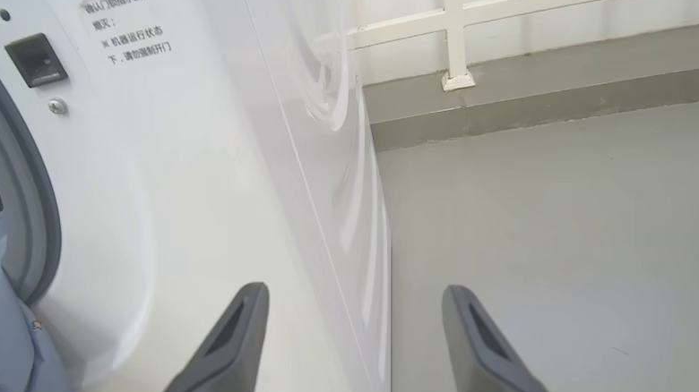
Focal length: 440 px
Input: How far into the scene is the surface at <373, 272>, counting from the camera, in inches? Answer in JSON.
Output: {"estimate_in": 19.1}
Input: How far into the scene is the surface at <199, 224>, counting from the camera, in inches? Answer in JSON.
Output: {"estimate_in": 8.9}
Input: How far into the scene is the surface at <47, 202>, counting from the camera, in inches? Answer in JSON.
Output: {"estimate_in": 10.0}
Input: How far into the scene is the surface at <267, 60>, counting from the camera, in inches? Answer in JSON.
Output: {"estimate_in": 8.8}
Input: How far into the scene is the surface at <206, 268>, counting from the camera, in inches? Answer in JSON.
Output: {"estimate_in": 9.6}
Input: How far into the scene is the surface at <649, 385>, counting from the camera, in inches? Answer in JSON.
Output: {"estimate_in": 17.6}
